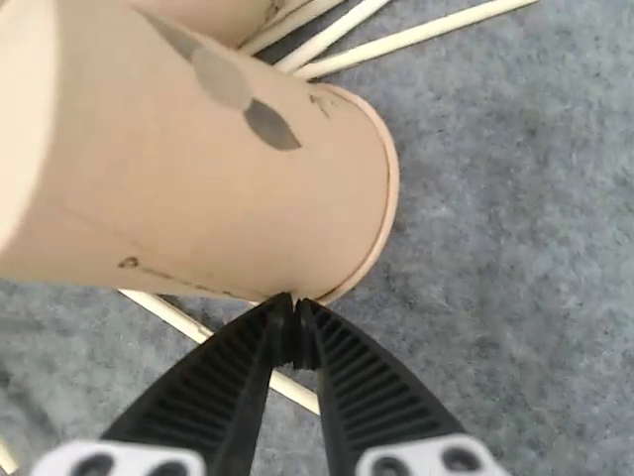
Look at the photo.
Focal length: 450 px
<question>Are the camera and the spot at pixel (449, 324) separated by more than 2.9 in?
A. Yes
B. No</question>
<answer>A</answer>
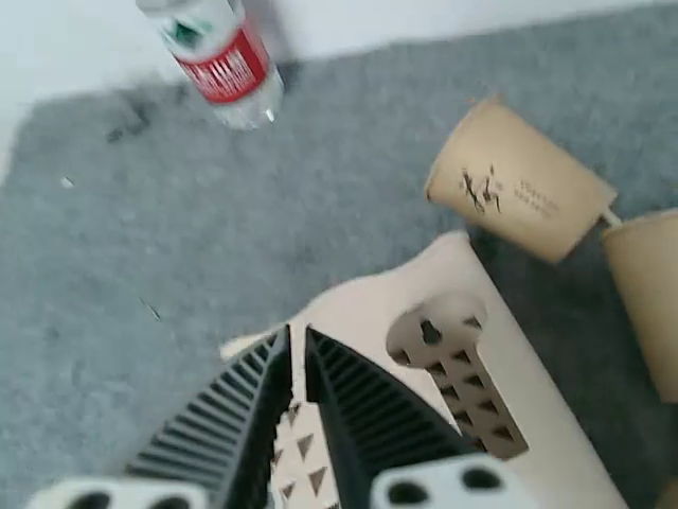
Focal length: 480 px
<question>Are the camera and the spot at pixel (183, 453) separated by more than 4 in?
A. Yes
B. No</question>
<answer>B</answer>
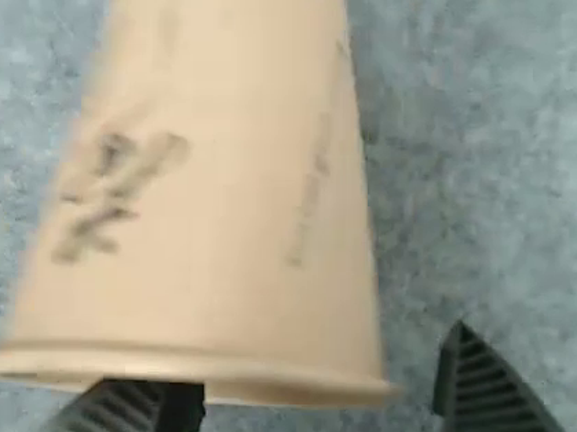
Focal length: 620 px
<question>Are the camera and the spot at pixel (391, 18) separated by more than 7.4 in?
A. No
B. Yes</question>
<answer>A</answer>
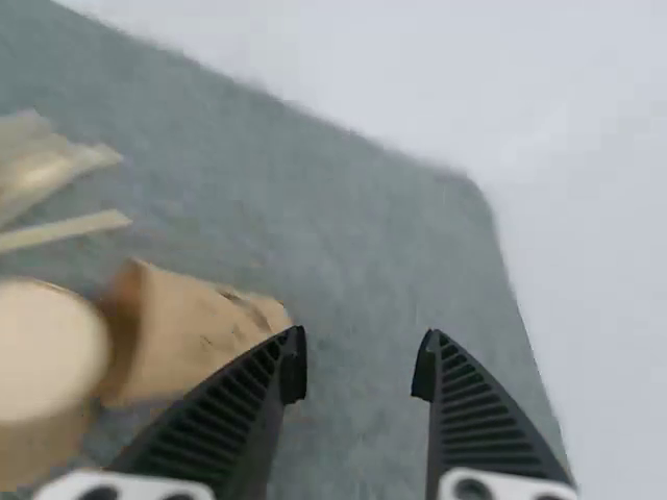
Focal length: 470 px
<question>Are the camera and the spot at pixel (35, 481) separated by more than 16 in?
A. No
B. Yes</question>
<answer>A</answer>
